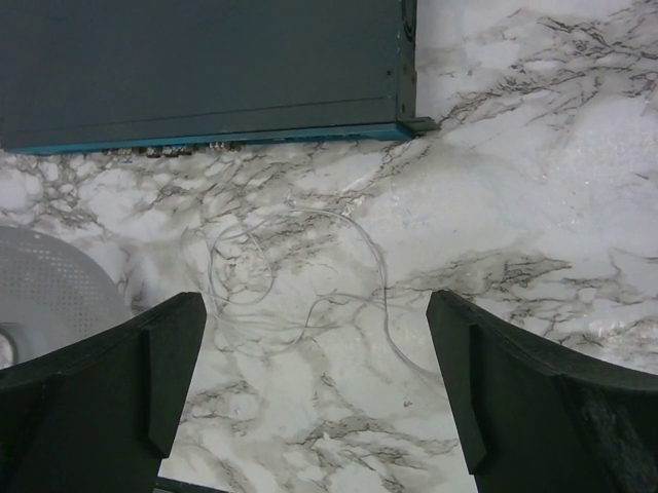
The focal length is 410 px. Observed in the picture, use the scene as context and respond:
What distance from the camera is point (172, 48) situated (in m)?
0.32

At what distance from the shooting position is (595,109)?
0.24 metres

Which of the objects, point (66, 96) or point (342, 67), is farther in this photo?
point (66, 96)

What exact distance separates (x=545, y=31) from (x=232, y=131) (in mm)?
220

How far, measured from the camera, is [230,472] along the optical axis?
1.311 feet

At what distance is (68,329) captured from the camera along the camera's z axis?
0.31 metres

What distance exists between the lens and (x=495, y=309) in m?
0.28

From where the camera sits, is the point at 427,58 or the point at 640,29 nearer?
the point at 640,29

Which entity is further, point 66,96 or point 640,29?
point 66,96

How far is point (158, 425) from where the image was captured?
110 millimetres

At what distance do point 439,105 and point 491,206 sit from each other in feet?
0.26

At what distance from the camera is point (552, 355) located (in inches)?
3.31

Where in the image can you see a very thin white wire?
[268,275]

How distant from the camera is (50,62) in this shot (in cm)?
38.5

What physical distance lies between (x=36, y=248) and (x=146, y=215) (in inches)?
4.74

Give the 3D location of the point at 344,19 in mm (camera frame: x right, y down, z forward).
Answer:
(8, -148, 257)

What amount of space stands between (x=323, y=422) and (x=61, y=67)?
410mm

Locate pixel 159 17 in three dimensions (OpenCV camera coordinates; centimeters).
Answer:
(-13.9, -18.7, 32.3)
